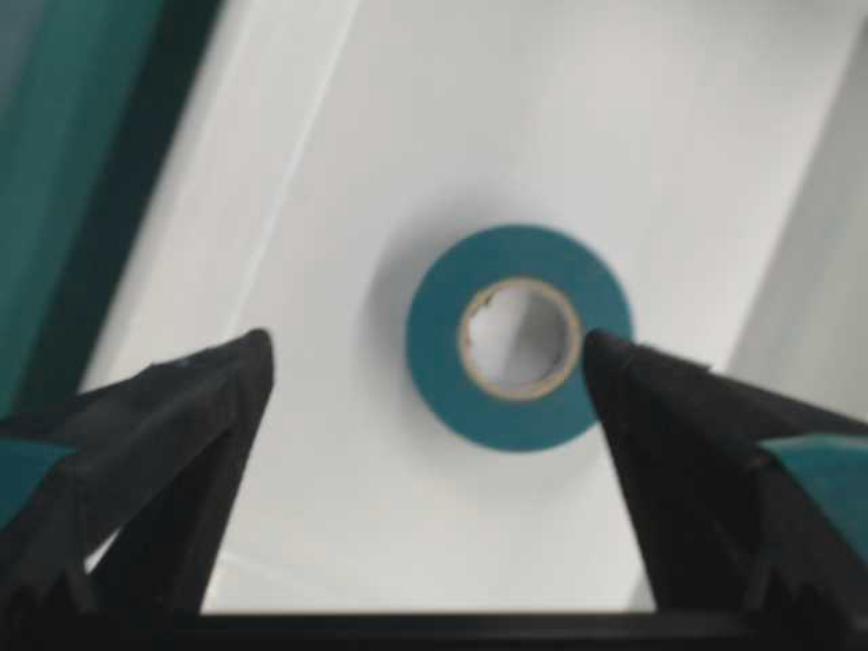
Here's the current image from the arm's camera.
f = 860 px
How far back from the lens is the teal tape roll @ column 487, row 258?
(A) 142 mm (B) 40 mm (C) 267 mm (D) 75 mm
(C)

